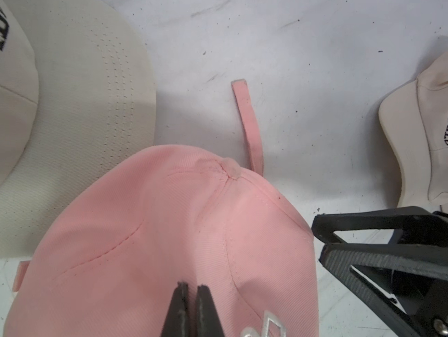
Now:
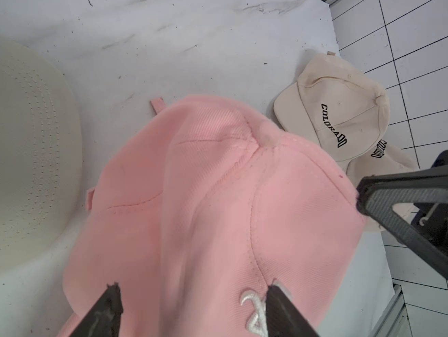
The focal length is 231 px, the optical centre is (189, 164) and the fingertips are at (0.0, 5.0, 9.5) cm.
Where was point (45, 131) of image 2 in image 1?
[120, 110]
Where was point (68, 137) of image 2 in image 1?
[141, 121]
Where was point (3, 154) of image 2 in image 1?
[76, 130]
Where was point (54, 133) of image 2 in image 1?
[128, 114]
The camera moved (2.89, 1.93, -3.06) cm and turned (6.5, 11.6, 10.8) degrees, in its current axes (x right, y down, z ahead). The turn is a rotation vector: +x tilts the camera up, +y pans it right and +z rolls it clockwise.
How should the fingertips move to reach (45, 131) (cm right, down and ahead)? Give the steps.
Same point in image 1: (120, 110)
Lens distortion: small
Without the rotation = (120, 110) rotated by (-6.5, -11.6, -10.8) degrees = (60, 153)
Shift in y = 153 − 131 = 22 px
Pixels from centre = 153 − 164 = -11 px
Depth = (focal length × move down − pixels from centre × move ahead) ÷ shift = (231 × 1.93 − (-11) × (-3.06)) ÷ 22 = (445.83 − 33.66) ÷ 22 = 412.17 ÷ 22 = 18.7 cm
Right of the camera = (x − centre x) × depth ÷ focal length = (45 − 189) × 18.7 ÷ 231 = -11.7 cm
Down from the camera = (y − centre y) × depth ÷ focal length = (131 − 164) × 18.7 ÷ 231 = -2.7 cm
From the fingertips = (right, down, depth) − fingertips = (-11.7, -2.7, 18.7) − (0.0, 5.0, 9.5) = (-11.7, -7.7, 9.2) cm
Between the fingers? no
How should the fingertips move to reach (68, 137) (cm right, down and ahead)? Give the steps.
Same point in image 1: (141, 121)
Lens distortion: small
Without the rotation = (141, 121) rotated by (-6.5, -11.6, -10.8) degrees = (85, 160)
Shift in y = 160 − 137 = 23 px
Pixels from centre = 160 − 164 = -4 px
Depth = (focal length × move down − pixels from centre × move ahead) ÷ shift = (231 × 1.93 − (-4) × (-3.06)) ÷ 23 = (445.83 − 12.24) ÷ 23 = 433.59 ÷ 23 = 18.9 cm
Right of the camera = (x − centre x) × depth ÷ focal length = (68 − 189) × 18.9 ÷ 231 = -9.9 cm
Down from the camera = (y − centre y) × depth ÷ focal length = (137 − 164) × 18.9 ÷ 231 = -2.2 cm
From the fingertips = (right, down, depth) − fingertips = (-9.9, -2.2, 18.9) − (0.0, 5.0, 9.5) = (-9.9, -7.2, 9.4) cm
Between the fingers? no
